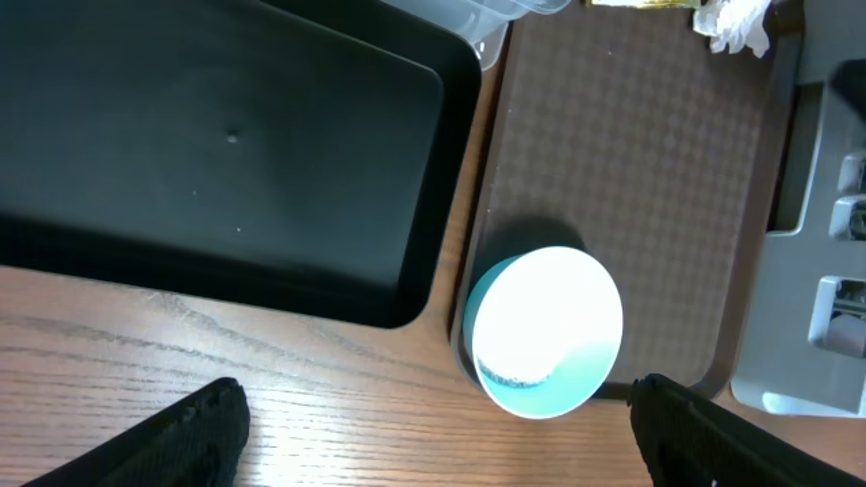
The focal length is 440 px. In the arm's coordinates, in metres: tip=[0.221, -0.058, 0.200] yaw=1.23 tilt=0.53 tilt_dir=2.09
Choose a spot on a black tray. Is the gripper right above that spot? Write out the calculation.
Black tray: at (236, 130)
Where the gripper would land: (320, 275)
Offset right in the picture ≈ -0.050 m
Offset up in the picture ≈ 0.090 m
Picture right, in the arm's axes = (cos(yaw), sin(yaw)) = (cos(1.23), sin(1.23)) = (0.334, 0.942)
Picture up, in the arm's axes = (-sin(yaw), cos(yaw)) = (-0.942, 0.334)
Move = offset right × picture right + offset up × picture up = -0.050 × (0.334, 0.942) + 0.090 × (-0.942, 0.334) = (-0.101, -0.017) m
Goal = tip + move = (0.221, -0.058) + (-0.101, -0.017) = (0.120, -0.075) m
Distance to move = √((-0.101)² + (-0.017)²) = 0.102 m
Lined up (within 0.02 m)? 0.102 ≥ 0.02, so no
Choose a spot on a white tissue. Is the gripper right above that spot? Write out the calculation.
White tissue: at (728, 19)
Where the gripper would land: (320, 275)
Offset right in the picture ≈ 0.321 m
Offset up in the picture ≈ 0.204 m
Picture right, in the arm's axes = (cos(yaw), sin(yaw)) = (cos(1.23), sin(1.23)) = (0.334, 0.942)
Picture up, in the arm's axes = (-sin(yaw), cos(yaw)) = (-0.942, 0.334)
Move = offset right × picture right + offset up × picture up = 0.321 × (0.334, 0.942) + 0.204 × (-0.942, 0.334) = (-0.085, 0.371) m
Goal = tip + move = (0.221, -0.058) + (-0.085, 0.371) = (0.136, 0.313) m
Distance to move = √((-0.085)² + 0.371²) = 0.381 m
Lined up (within 0.02 m)? 0.381 ≥ 0.02, so no
